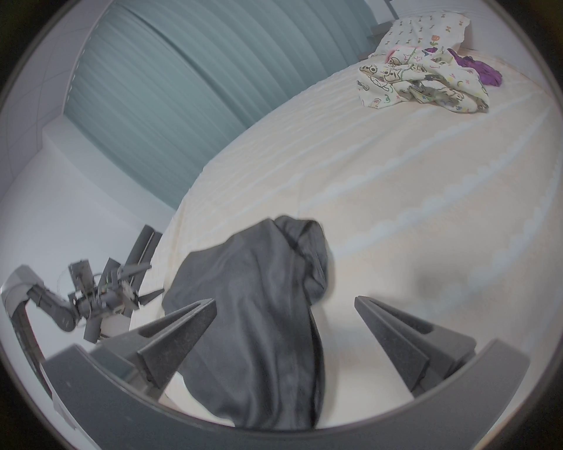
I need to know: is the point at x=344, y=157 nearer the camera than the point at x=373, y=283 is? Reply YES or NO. NO
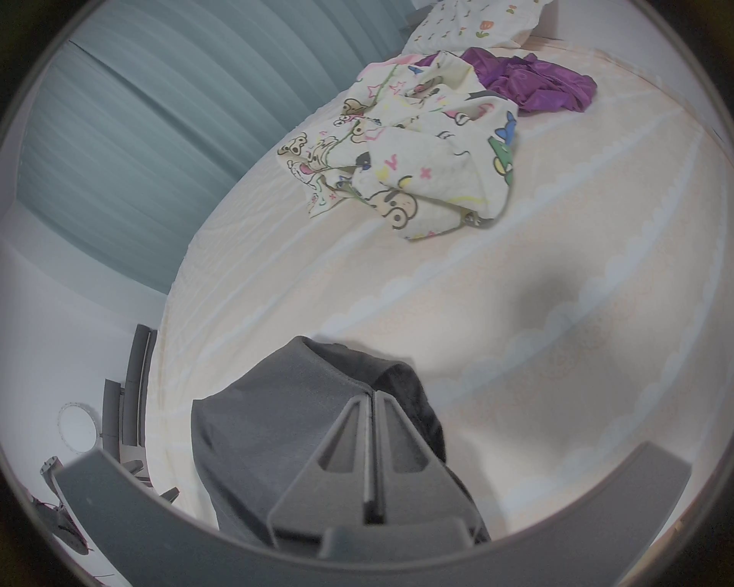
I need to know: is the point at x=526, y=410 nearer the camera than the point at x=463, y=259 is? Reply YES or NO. YES
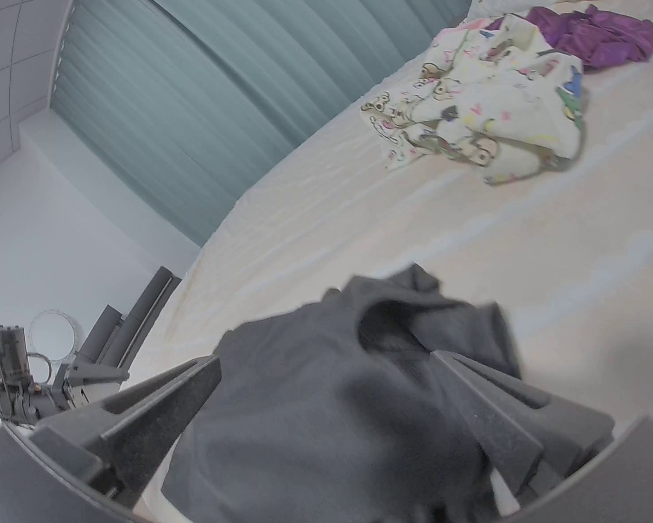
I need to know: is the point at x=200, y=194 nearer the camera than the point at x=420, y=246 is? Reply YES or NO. NO
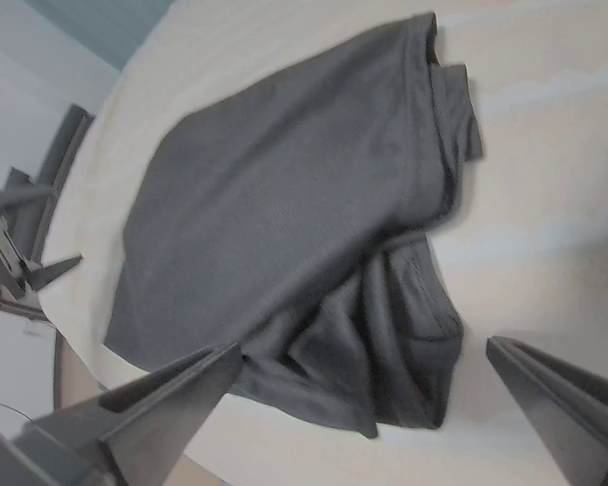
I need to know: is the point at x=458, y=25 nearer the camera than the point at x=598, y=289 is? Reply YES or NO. NO
